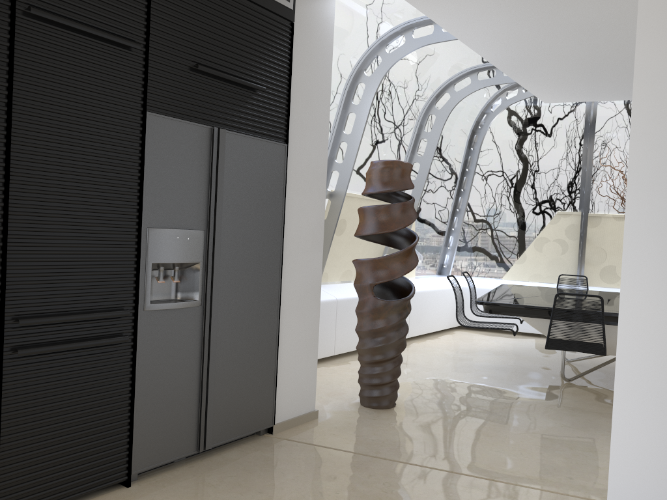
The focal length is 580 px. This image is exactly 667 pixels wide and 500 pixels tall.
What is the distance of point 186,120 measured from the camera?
9.62 ft

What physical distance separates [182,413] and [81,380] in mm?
618

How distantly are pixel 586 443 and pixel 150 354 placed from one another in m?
2.78

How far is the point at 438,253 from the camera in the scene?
8.66 m

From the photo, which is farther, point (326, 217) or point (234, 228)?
point (326, 217)

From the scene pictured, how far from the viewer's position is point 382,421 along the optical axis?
396 cm

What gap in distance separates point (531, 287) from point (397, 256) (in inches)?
133

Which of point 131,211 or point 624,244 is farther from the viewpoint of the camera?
point 131,211

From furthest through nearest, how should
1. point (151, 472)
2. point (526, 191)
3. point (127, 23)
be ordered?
point (526, 191)
point (151, 472)
point (127, 23)

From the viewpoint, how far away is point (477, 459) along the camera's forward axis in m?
3.36

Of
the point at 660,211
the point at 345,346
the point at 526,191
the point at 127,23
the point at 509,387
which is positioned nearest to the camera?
the point at 660,211

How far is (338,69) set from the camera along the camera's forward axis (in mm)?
5458

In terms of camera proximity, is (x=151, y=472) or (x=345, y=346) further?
(x=345, y=346)

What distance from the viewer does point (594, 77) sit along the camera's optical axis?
5.56 meters

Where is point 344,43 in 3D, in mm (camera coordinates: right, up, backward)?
(104, 1881, -5271)

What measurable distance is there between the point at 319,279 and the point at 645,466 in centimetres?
257

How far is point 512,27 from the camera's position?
4.38m

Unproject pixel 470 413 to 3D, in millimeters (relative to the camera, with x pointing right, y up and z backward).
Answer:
(1012, -1204, -4262)

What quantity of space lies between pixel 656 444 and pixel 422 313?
5788 millimetres

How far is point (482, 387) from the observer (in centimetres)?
503

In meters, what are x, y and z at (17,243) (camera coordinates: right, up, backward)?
(-1.25, 0.02, -2.29)

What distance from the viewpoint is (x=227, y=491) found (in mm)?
2780

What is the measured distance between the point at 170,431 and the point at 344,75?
3.81 m
